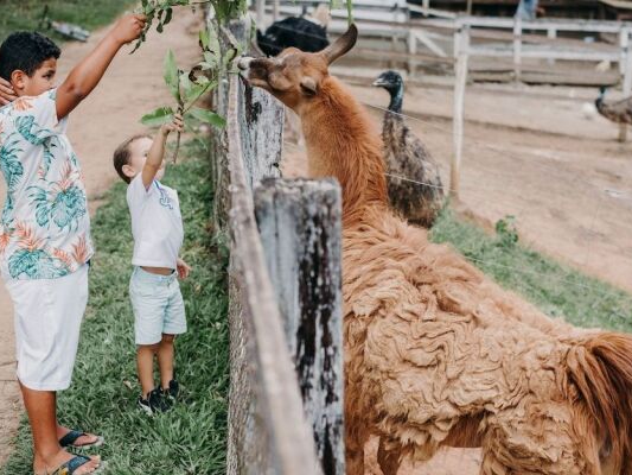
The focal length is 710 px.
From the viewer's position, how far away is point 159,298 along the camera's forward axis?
13.0 ft

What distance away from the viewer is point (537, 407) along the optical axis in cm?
275

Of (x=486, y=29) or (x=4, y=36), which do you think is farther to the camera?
(x=486, y=29)

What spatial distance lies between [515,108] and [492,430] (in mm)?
15098

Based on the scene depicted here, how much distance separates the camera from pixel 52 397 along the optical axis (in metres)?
3.48

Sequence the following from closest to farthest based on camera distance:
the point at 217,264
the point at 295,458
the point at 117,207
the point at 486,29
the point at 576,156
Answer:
the point at 295,458 → the point at 217,264 → the point at 117,207 → the point at 576,156 → the point at 486,29

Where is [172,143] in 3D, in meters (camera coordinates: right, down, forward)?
(-1.87, -1.23, 9.23)

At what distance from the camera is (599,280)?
26.9ft

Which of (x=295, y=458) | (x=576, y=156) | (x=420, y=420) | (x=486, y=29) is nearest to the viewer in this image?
(x=295, y=458)

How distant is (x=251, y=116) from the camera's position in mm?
4533

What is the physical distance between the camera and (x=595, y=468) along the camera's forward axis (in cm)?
275

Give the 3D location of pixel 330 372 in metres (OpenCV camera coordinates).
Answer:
(0.04, 0.37, 1.94)

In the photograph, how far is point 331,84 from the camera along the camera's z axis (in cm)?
416

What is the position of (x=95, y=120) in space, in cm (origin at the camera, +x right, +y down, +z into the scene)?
(-343, -181, 1102)

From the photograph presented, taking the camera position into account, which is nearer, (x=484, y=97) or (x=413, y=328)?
(x=413, y=328)

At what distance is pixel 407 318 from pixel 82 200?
1689 mm

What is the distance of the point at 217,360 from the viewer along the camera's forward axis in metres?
4.55

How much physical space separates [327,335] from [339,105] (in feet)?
7.84

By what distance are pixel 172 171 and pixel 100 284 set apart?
2.68 meters

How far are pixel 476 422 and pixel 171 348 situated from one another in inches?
78.6

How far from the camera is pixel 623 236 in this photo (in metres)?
9.99

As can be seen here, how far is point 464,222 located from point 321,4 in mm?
8790

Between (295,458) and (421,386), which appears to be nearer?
(295,458)
